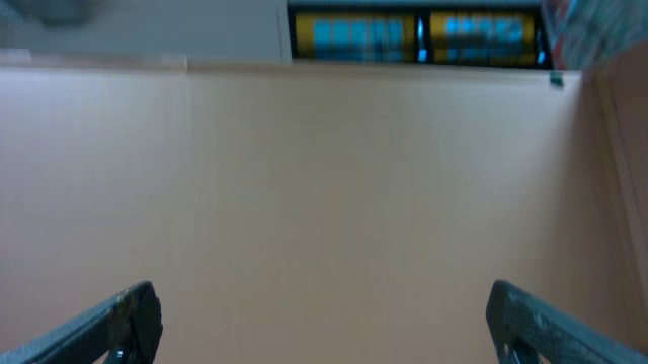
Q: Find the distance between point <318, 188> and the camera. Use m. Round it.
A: Maybe 0.67 m.
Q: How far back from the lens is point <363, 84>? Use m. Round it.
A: Approximately 0.72 m.
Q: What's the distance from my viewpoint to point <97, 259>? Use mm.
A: 567 mm.
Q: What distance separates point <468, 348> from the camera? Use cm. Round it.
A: Looks like 69 cm.
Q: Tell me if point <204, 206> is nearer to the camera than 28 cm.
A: no
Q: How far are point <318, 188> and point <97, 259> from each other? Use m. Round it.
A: 0.41 m or so.
